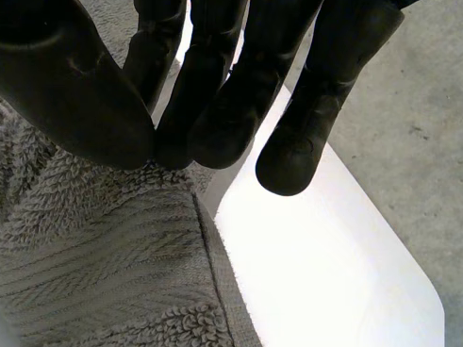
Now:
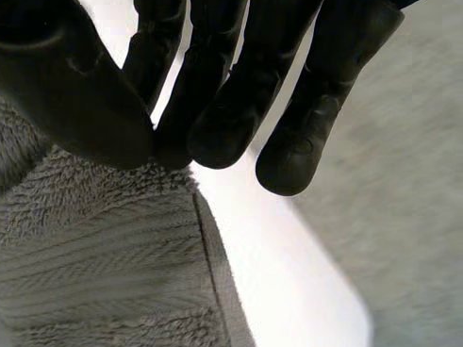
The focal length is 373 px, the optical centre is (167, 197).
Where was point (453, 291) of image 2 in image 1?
out of view
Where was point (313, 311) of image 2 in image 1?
[386, 290]
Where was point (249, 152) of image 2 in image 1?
hidden
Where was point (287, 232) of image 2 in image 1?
[353, 206]
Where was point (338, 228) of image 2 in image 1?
[409, 204]
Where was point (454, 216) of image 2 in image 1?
out of view
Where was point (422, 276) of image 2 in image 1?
out of view
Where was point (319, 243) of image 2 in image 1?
[386, 220]
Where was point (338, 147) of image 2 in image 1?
[413, 114]
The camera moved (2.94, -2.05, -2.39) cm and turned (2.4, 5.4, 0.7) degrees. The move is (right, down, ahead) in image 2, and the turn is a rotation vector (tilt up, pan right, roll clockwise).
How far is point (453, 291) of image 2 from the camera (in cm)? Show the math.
Match in image 1: out of view, so can't triangulate
Estimated depth: about 55.1 cm
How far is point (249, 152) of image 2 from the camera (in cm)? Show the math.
Match in image 1: hidden, so can't triangulate
Estimated depth: about 63.1 cm
